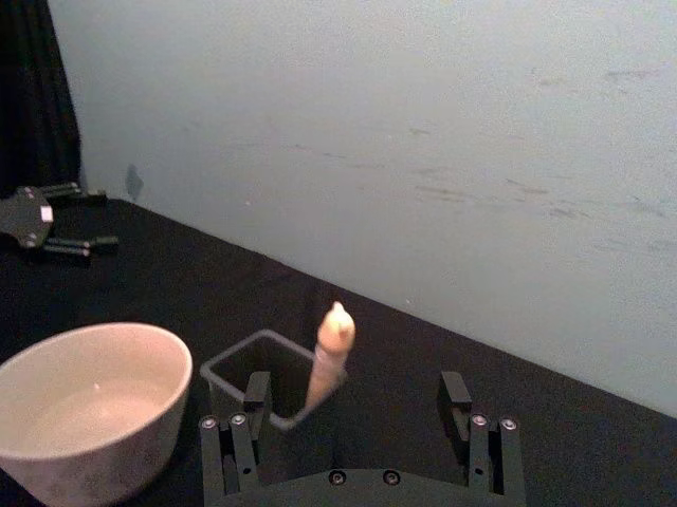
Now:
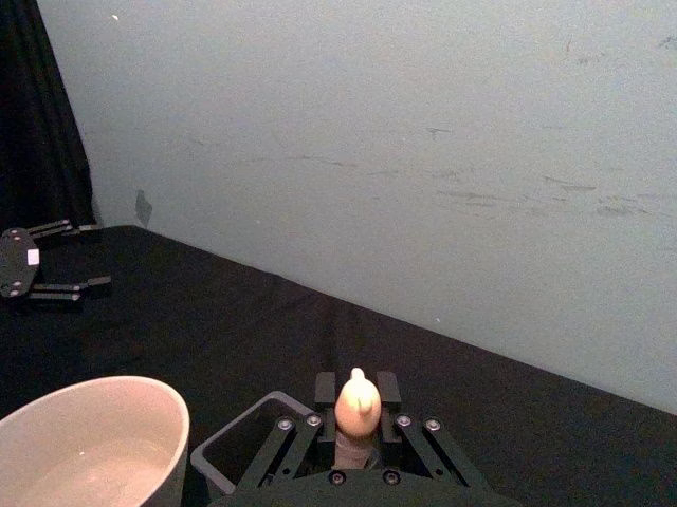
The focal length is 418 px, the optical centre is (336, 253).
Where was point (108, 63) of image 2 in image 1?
[109, 40]
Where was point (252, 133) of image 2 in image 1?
[248, 120]
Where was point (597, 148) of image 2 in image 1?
[550, 158]
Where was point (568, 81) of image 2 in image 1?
[531, 99]
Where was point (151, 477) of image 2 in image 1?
[152, 414]
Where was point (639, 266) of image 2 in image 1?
[578, 261]
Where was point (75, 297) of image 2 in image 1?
[86, 252]
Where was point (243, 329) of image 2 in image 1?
[231, 299]
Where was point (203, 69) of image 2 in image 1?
[206, 55]
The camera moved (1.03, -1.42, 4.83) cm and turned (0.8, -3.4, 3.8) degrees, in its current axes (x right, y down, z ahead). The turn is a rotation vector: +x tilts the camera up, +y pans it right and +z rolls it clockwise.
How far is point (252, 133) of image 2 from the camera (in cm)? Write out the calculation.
Match in image 1: (248, 120)
Lens distortion: small
Corrected for the turn = (248, 120) rotated by (-0.8, 3.4, -3.8) degrees = (266, 133)
Parallax in x = 266 - 252 = 14 px
Pixels from centre = 266 - 336 = -70 px
Depth = (focal length * move right - pixels from centre * move ahead) / parallax = (418 * 1.03 - (-70) * 4.83) / 14 = (430.54 - (-338.1)) / 14 = 768.64 / 14 = 54.9 cm
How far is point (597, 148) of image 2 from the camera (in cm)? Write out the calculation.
Match in image 1: (550, 158)
Lens distortion: small
Corrected for the turn = (550, 158) rotated by (-0.8, 3.4, -3.8) degrees = (575, 146)
Parallax in x = 575 - 597 = -22 px
Pixels from centre = 575 - 336 = 239 px
Depth = (focal length * move right - pixels from centre * move ahead) / parallax = (418 * 1.03 - 239 * 4.83) / (-22) = (430.54 - 1154.37) / (-22) = -723.83 / (-22) = 32.9 cm
